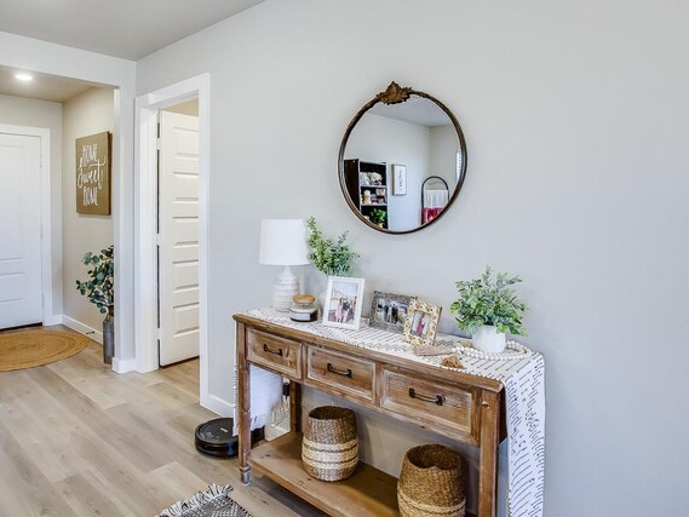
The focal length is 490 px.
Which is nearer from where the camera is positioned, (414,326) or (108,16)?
(414,326)

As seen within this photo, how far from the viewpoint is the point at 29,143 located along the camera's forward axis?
5.31m

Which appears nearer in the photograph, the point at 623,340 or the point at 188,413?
the point at 623,340

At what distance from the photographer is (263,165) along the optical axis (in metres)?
2.79

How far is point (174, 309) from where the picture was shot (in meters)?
4.08

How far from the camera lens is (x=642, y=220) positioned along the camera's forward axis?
1.52 metres

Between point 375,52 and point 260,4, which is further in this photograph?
point 260,4

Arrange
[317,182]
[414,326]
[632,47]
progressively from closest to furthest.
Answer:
[632,47]
[414,326]
[317,182]

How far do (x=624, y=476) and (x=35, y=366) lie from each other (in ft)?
14.1

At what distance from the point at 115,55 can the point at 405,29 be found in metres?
2.60

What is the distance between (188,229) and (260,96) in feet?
5.59

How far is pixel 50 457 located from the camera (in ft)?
8.68

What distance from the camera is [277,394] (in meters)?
2.58

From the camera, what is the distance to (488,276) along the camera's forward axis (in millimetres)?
1815

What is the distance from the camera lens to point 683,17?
143 centimetres

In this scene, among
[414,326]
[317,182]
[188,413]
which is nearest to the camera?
[414,326]

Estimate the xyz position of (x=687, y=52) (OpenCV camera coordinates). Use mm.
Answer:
(1004, -603, 1430)

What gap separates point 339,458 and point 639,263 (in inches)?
55.6

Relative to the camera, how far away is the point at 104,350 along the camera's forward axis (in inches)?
165

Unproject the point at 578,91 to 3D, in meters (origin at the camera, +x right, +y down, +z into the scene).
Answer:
(0.78, -0.56, 1.63)

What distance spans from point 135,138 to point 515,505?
140 inches

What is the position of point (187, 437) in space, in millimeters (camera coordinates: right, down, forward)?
(-928, 1057, 2896)

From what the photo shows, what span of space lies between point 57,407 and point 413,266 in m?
2.69
